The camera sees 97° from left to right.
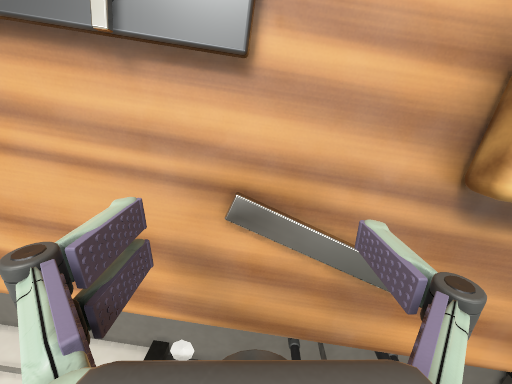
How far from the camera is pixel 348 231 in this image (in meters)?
0.181

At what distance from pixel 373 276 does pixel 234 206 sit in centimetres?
12.7

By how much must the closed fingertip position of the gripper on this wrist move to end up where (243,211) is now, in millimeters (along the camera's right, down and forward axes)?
(-8, -9, 40)

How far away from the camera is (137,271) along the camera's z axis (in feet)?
0.389

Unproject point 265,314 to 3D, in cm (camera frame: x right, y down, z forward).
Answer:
(0.9, 11.5, 21.1)

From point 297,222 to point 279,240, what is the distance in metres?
0.020

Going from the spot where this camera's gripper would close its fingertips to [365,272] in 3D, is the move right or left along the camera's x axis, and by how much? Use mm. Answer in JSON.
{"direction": "right", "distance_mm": 90}

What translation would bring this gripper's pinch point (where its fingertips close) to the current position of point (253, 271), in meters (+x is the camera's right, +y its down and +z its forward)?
(-0.001, 0.046, 0.066)

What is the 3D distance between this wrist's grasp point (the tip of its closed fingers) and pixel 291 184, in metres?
0.058

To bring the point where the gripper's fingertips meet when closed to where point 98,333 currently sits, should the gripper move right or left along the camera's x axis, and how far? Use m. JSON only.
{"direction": "left", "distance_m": 0.062}

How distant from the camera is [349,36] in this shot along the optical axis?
0.140m

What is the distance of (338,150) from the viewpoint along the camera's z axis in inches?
6.36

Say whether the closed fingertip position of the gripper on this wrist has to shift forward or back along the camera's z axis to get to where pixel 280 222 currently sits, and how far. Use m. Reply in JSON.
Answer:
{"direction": "forward", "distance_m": 0.042}

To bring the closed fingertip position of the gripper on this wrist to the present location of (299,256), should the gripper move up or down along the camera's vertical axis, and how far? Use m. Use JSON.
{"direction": "down", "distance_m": 0.030}

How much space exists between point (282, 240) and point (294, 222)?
18 mm

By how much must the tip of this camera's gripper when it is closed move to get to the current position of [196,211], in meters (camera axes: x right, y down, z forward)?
(-0.046, -0.008, 0.051)

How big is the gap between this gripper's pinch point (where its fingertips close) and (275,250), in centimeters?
6.7

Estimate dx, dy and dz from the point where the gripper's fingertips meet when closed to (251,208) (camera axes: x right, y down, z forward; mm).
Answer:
(-2, -11, 39)

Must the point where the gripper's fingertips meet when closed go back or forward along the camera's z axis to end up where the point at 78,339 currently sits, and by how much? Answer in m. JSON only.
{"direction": "back", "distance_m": 0.082}

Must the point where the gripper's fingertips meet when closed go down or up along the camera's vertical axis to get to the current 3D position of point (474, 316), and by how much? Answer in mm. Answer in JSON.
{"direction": "down", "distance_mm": 18}
